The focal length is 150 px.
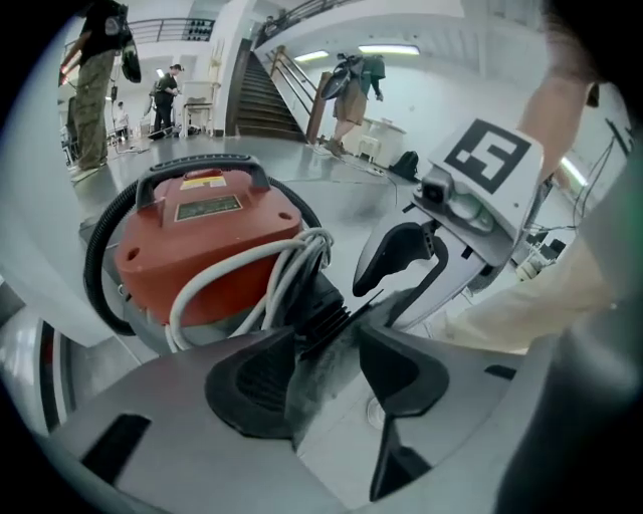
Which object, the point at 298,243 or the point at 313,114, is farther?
the point at 313,114

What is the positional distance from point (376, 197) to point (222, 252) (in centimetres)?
116.3

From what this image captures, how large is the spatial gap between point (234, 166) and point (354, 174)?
3.742 ft

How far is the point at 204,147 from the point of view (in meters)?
0.87

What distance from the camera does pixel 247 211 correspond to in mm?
123

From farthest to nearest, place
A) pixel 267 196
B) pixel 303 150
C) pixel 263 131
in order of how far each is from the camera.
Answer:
1. pixel 263 131
2. pixel 303 150
3. pixel 267 196

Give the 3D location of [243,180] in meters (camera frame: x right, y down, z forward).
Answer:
(-0.110, -0.103, 0.180)

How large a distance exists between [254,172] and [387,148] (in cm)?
296.1

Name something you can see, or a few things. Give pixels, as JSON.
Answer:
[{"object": "cloth", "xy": [319, 351]}]

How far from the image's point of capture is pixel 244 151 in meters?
0.92

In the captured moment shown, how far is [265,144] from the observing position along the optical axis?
1306 millimetres

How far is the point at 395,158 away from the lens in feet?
7.44

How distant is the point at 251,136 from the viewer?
5.416ft

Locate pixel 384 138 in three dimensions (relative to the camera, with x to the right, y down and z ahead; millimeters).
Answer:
(1044, -2039, 2140)

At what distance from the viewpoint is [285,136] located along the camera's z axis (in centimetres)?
201.2

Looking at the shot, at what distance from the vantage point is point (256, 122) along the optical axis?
1710 millimetres

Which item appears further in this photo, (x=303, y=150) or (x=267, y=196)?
(x=303, y=150)

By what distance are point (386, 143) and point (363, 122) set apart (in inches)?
22.64
